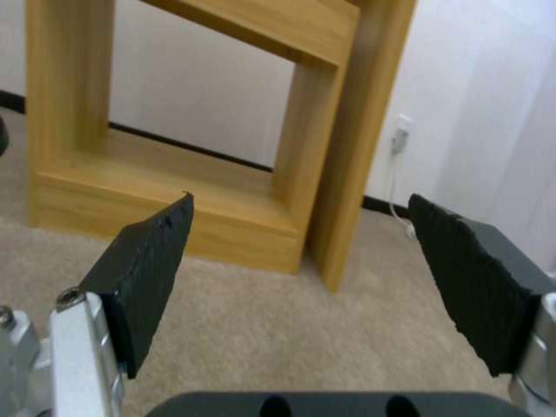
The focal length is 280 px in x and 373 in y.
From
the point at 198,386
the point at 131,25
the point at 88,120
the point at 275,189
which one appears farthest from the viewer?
the point at 131,25

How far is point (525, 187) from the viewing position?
103.3cm

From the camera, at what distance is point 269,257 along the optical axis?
0.706 m

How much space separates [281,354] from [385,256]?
634 millimetres

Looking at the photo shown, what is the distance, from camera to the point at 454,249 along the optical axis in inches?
4.03

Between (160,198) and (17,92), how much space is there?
0.886 metres

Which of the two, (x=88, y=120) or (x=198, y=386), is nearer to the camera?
(x=198, y=386)

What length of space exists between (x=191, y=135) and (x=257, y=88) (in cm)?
32.3

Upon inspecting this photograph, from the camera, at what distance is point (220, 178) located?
2.771 feet

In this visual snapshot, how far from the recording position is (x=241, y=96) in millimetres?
1197

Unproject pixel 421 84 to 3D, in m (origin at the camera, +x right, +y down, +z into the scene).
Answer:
(0.689, -0.455, 1.343)

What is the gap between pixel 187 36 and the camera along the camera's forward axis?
3.619 feet

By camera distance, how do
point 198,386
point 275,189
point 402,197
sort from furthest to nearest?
point 402,197 > point 275,189 > point 198,386

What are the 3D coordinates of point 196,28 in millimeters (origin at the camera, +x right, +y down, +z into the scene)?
(-322, -536, 1099)

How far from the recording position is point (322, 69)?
692 millimetres

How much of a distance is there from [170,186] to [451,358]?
73.6 cm

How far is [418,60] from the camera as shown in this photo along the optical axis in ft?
4.295

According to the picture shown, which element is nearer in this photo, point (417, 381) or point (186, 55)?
point (417, 381)

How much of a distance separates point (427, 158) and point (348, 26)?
1079 millimetres

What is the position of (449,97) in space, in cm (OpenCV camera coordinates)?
(85.3, -42.1, 138.6)

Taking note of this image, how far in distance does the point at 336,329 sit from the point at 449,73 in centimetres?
123.6

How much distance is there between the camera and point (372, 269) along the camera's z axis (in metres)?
0.903

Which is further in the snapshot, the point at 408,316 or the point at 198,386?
the point at 408,316
